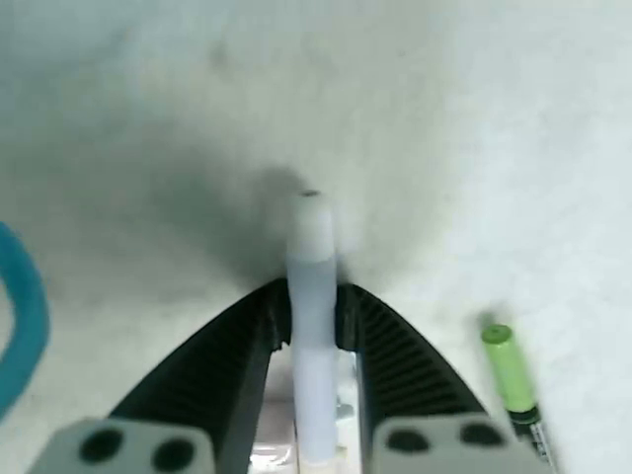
What depth would a depth sensor at the camera report for the white table located at <444, 118>? approximately 110 mm
Give me the depth of the pale blue pen located at <312, 237>. approximately 122 mm
So which is further, pixel <371, 348> or pixel <459, 292>? pixel <459, 292>
How far away from the viewer does pixel <163, 160> sit? approximately 113 mm
Length of the straight line joining the pale blue pen located at <312, 237> and the white table located at <444, 118>? approximately 46 mm
